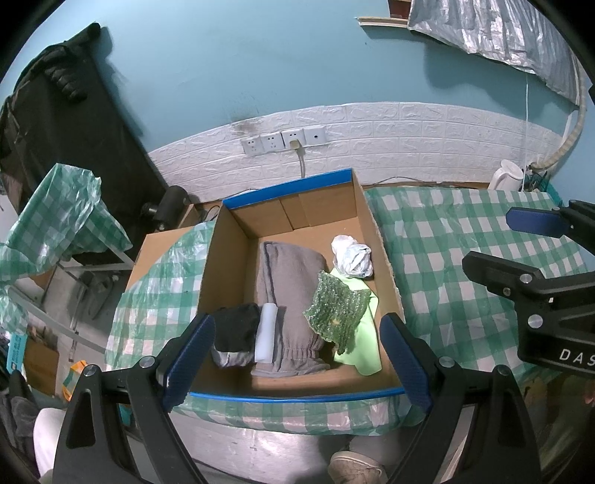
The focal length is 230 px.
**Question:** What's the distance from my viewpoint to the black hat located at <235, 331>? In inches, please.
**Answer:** 8.8in

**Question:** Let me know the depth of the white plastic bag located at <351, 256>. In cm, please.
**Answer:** 29.8cm

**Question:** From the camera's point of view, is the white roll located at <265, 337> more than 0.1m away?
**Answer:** Yes

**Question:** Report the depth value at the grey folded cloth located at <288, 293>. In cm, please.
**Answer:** 27.9cm

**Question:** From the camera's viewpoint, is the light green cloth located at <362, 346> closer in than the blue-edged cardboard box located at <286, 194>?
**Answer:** Yes

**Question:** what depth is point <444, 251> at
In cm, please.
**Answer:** 33.9cm

